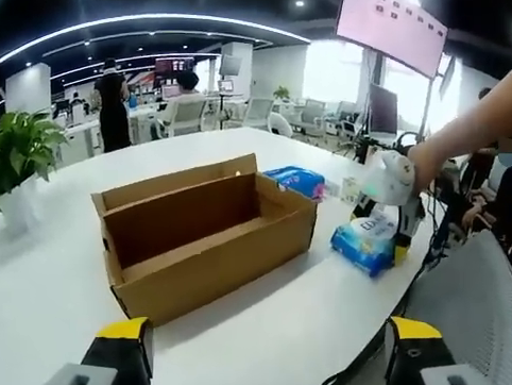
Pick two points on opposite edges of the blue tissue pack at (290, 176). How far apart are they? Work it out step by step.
Physical size ≈ 12.8 cm
Edge pixels: (272, 169), (323, 189)
Apparent size = sqrt((323 - 272)^2 + (189 - 169)^2) = 55 px
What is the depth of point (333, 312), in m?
0.27
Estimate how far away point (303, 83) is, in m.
4.83
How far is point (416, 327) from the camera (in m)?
0.09
